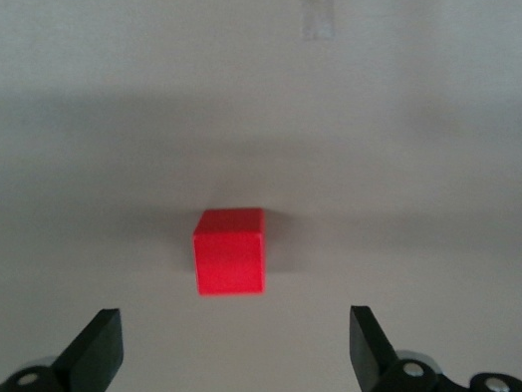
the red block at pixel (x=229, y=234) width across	49 mm.
